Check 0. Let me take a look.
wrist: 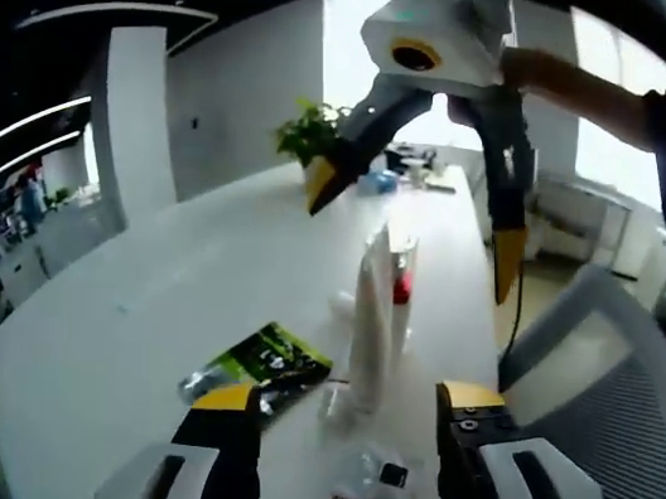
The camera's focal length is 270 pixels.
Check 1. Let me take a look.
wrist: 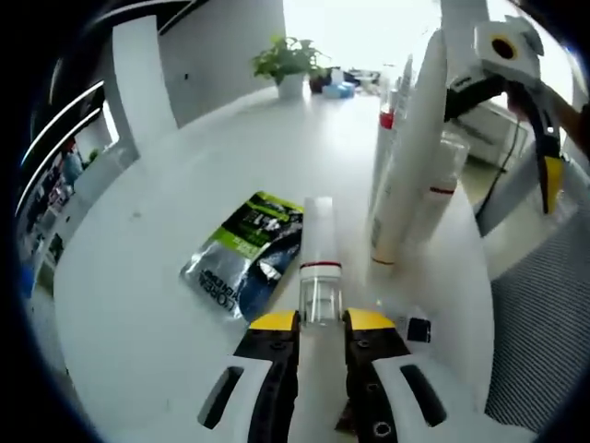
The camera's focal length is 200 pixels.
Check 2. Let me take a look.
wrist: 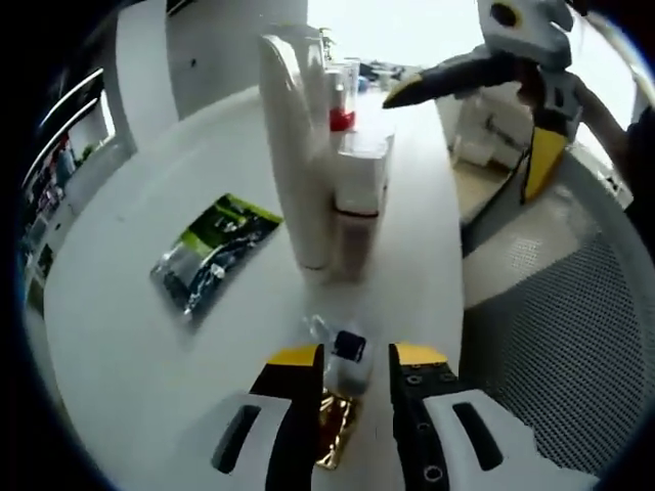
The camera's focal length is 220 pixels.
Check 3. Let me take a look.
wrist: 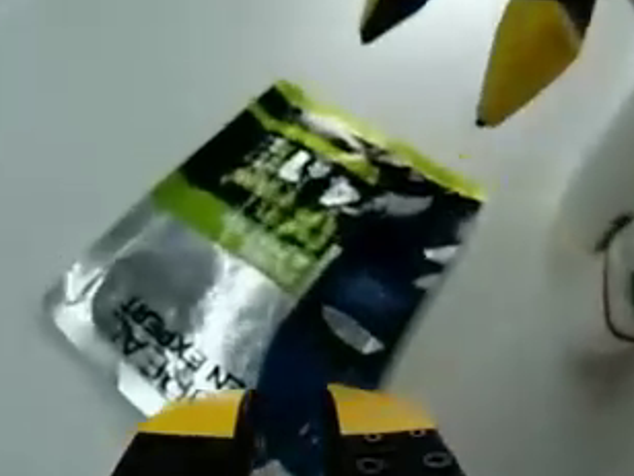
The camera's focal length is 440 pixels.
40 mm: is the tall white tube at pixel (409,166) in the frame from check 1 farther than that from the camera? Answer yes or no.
Yes.
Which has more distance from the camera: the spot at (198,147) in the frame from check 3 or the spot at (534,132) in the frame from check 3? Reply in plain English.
Of the spot at (534,132) in the frame from check 3 and the spot at (198,147) in the frame from check 3, the one sitting further away is the spot at (534,132) in the frame from check 3.
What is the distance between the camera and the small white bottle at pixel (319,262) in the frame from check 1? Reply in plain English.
The depth of the small white bottle at pixel (319,262) in the frame from check 1 is 128 mm.
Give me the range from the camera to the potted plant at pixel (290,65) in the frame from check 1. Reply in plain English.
The distance from the camera to the potted plant at pixel (290,65) in the frame from check 1 is 653 mm.
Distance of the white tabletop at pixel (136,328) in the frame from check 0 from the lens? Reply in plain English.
Relative to the camera, the white tabletop at pixel (136,328) in the frame from check 0 sits at a depth of 339 mm.
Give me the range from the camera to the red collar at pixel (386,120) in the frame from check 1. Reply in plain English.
The z-distance from the camera to the red collar at pixel (386,120) in the frame from check 1 is 113 mm.
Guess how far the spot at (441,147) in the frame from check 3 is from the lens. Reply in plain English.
The spot at (441,147) in the frame from check 3 lies at roughly 206 mm from the camera.
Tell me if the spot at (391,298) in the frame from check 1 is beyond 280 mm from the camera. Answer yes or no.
No.
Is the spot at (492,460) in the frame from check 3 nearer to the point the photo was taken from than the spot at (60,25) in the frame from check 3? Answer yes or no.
Yes.
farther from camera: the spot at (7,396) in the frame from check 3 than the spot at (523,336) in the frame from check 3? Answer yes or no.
No.
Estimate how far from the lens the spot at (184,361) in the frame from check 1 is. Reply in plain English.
Measured from the camera, the spot at (184,361) in the frame from check 1 is 119 mm away.
